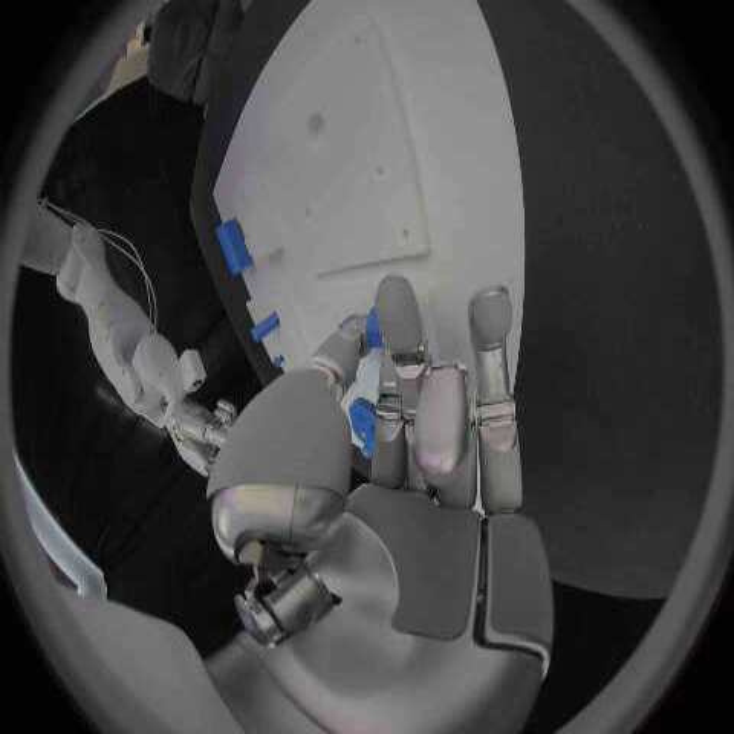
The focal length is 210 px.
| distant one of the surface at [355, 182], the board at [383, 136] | The surface at [355, 182]. |
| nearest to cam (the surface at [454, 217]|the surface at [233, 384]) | The surface at [454, 217]. |
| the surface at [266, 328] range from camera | 0.25 m. |
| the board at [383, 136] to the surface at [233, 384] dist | 1.43 m. |
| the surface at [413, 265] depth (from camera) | 0.13 m. |
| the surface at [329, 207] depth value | 0.14 m. |
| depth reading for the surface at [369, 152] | 0.10 m. |
